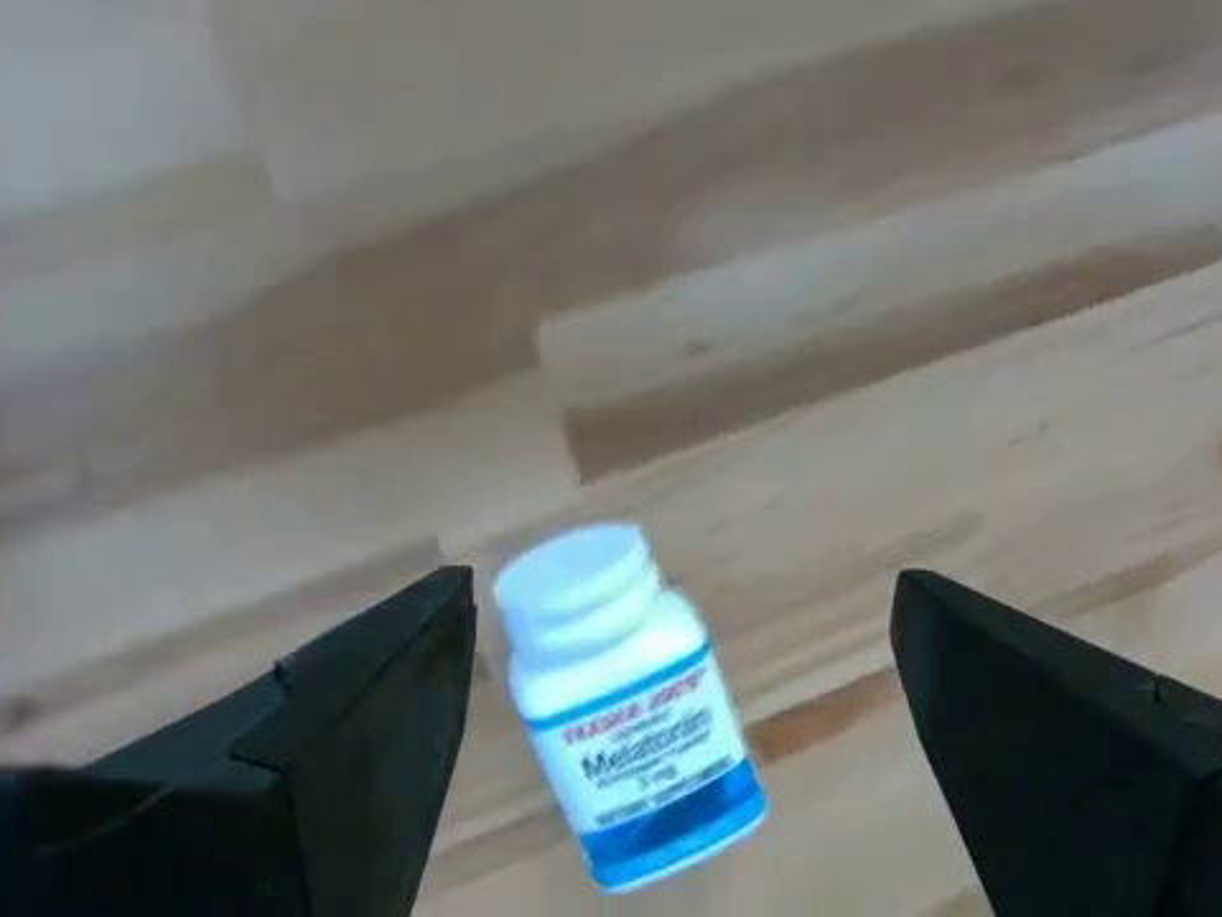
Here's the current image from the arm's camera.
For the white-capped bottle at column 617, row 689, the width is 4.6 centimetres.
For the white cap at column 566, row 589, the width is 4.0 centimetres.
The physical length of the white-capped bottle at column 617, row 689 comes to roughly 8.8 centimetres.
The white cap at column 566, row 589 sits 20.1 centimetres from the camera.
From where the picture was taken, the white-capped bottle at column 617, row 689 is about 19.3 centimetres away.
